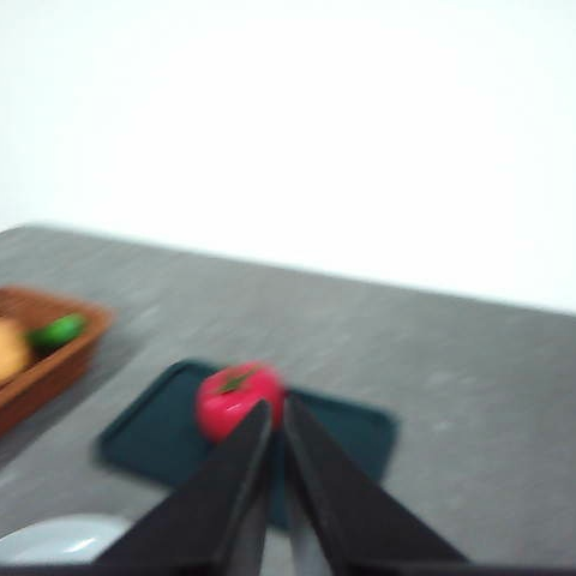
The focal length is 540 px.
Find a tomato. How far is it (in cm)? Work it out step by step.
Location: (238, 400)
Edges: (197, 410), (283, 389)
Size in the image = √((283 − 197)² + (410 − 389)²) = 89 px
Actual size ≈ 8.2 cm
Depth = focal length × actual size / size in the image = 540 × 8.2 / 89 = 49.8 cm
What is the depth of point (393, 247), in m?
0.78
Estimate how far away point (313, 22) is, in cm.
67.4
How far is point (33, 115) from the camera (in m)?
0.90
